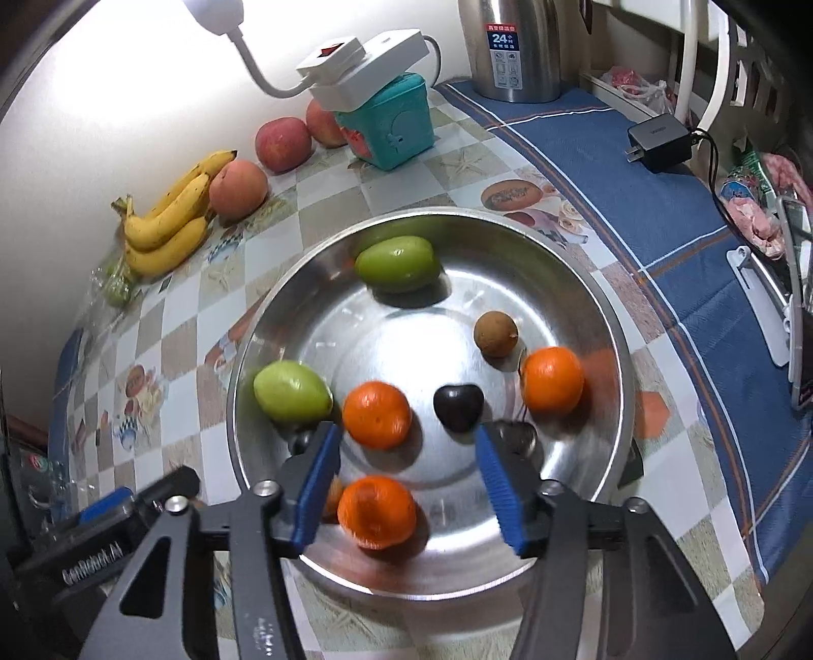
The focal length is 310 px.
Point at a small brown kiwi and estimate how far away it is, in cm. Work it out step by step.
Location: (495, 328)
Edges: (495, 310), (495, 357)
Span in pixels = 357 - 310 = 47 px
Actual span: about 2.6 cm
Distance = focal length * actual span / span in pixels = 310 * 2.6 / 47 = 17.1 cm
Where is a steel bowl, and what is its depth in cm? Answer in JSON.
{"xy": [320, 317], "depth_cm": 21.5}
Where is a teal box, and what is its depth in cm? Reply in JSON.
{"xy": [391, 129], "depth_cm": 23.0}
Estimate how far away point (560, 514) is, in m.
0.062
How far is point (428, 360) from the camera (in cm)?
18.9
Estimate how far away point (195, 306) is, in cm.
26.9
